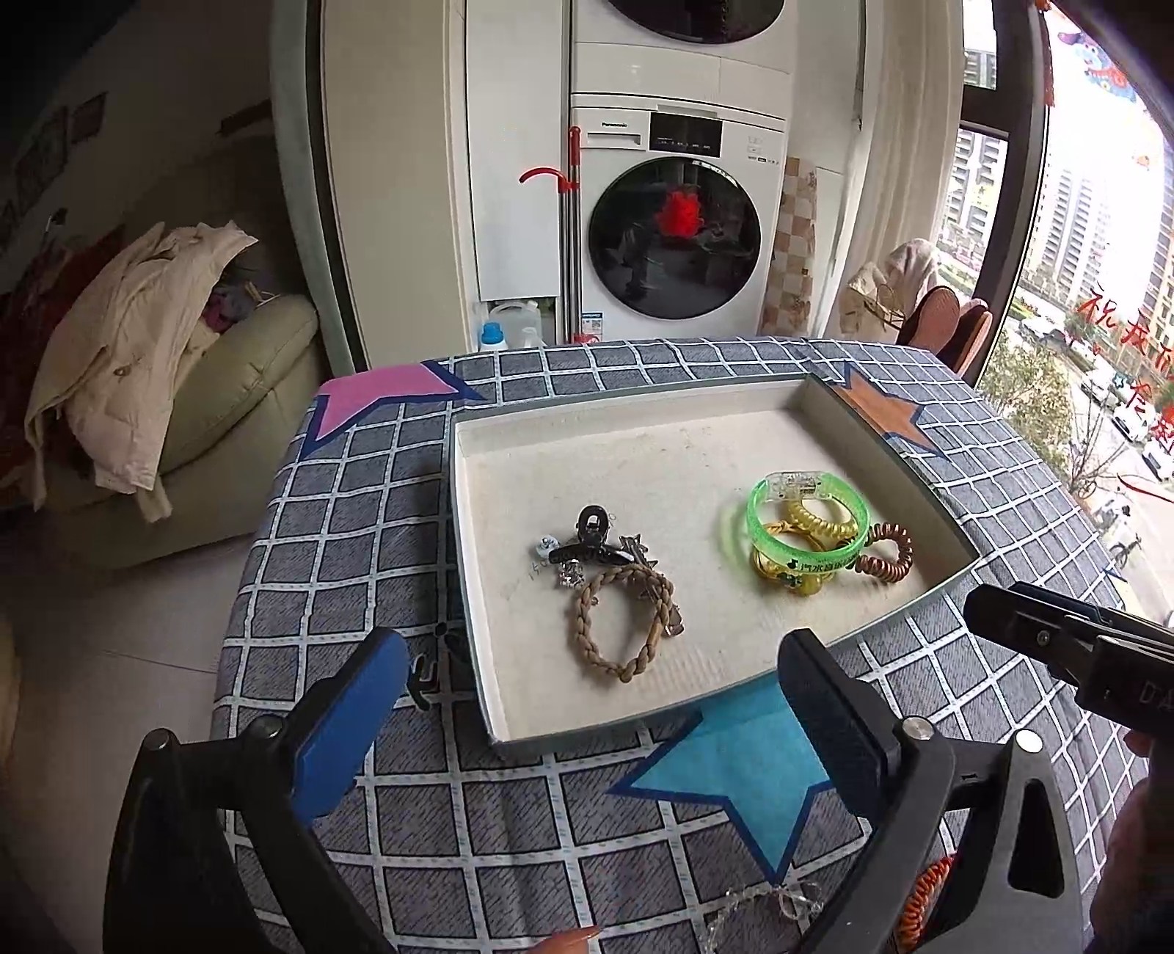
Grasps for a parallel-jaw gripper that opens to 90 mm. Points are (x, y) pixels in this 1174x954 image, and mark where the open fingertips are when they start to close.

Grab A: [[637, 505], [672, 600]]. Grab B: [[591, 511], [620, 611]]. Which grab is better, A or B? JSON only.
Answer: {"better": "B", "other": "finger_hits_object"}

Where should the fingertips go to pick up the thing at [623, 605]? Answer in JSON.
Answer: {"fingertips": [[569, 535], [687, 644]]}

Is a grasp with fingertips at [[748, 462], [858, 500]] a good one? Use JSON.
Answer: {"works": false, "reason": "slips"}

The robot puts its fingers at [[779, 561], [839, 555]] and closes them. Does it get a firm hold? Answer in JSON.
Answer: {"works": false, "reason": "too_narrow"}

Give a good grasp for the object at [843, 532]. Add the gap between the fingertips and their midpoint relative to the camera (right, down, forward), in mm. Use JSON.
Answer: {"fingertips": [[731, 520], [861, 555]], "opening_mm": 86, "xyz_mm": [122, 21, 249]}

